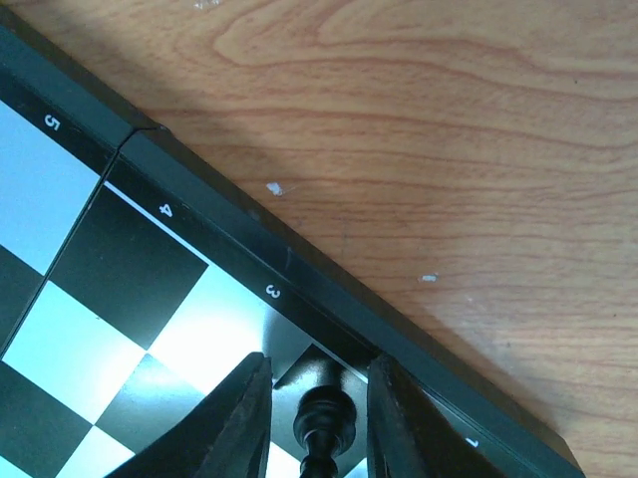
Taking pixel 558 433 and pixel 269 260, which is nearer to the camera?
pixel 269 260

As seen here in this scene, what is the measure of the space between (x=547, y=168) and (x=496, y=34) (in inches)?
1.34

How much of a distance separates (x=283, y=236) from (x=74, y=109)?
0.186 feet

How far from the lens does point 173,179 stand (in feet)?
0.298

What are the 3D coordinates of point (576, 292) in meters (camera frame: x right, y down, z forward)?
(0.068, 0.014, 0.102)

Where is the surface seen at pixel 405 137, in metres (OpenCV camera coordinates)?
(0.021, -0.025, 0.097)

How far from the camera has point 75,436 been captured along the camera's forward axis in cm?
11.3

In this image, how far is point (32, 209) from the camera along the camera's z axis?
0.317 ft

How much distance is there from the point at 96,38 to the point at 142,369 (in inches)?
3.47

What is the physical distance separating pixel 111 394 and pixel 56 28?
9.9 centimetres

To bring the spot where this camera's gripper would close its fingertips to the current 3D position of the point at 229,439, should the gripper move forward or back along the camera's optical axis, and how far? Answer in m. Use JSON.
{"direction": "back", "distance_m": 0.035}

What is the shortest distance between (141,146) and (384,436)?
83mm

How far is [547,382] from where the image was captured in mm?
109

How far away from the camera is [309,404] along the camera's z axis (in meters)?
0.098

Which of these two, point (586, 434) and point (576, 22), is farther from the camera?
point (586, 434)

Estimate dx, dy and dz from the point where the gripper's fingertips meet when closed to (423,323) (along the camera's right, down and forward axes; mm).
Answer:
(28, -10, 14)

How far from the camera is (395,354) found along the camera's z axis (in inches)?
3.74

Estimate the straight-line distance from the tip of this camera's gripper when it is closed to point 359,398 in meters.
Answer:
0.012

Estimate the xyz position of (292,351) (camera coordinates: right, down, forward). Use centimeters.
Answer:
(-0.7, 2.8, 9.8)

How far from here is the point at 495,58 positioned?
0.297 feet

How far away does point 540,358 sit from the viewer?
108 mm

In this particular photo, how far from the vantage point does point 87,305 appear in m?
0.102

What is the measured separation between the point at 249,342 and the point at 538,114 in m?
0.090

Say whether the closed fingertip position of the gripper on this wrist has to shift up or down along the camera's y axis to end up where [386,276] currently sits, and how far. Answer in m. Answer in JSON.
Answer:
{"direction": "up", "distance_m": 0.023}
